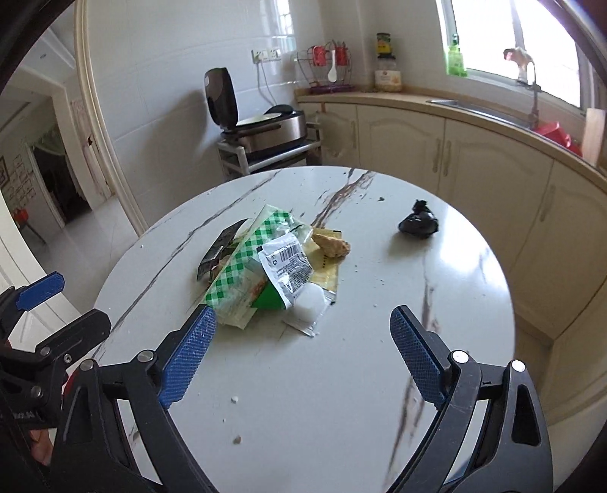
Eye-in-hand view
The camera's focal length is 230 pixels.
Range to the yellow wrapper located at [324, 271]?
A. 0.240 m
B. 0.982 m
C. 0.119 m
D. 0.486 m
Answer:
A.
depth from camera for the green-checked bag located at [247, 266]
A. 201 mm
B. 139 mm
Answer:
A.
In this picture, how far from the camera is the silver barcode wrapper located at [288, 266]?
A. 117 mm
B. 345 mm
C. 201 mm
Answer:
C.
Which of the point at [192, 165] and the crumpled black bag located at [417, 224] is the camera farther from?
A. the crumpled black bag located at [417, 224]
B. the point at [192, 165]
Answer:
B.
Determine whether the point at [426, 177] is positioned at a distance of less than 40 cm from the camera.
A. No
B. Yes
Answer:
A.
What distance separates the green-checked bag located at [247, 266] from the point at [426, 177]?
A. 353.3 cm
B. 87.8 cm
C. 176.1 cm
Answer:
B.
